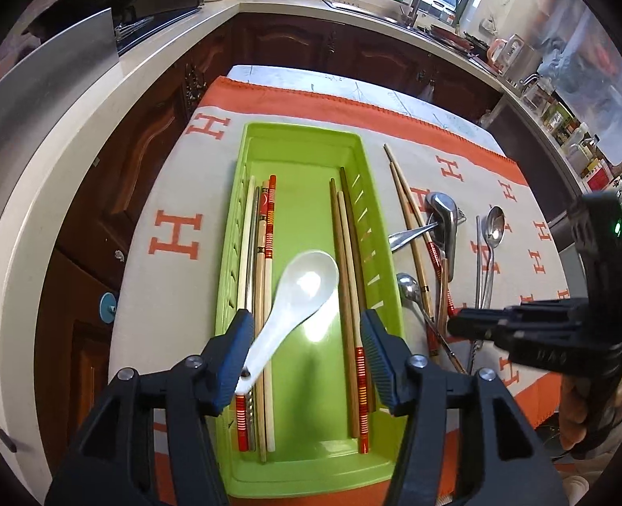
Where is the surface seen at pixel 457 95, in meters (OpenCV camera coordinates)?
(0.620, -0.652, 0.733)

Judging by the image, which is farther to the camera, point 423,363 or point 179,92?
point 179,92

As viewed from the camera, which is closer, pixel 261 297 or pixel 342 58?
pixel 261 297

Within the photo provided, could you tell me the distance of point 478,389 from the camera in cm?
5.8

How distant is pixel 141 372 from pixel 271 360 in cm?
10.3

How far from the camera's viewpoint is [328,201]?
0.781 ft

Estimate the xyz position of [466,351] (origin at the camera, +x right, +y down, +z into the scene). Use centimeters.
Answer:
(15.9, 10.1, 19.8)

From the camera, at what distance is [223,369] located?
0.251ft

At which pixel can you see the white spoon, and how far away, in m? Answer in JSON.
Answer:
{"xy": [298, 300], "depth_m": 0.182}

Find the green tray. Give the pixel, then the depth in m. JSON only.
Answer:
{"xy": [302, 131], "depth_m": 0.222}

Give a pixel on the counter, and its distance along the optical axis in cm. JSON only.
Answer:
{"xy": [354, 91], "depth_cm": 37.9}

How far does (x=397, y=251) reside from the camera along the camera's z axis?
0.232 meters

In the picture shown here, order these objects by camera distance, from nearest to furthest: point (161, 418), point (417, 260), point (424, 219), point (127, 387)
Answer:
1. point (127, 387)
2. point (161, 418)
3. point (417, 260)
4. point (424, 219)

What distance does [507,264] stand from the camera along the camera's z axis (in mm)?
264

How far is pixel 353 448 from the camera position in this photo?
0.144 metres

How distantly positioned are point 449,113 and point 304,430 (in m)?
0.653

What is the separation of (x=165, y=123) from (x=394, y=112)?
1.285ft

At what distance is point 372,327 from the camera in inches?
4.13

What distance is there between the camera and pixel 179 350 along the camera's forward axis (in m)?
0.153

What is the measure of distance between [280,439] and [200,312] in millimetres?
113
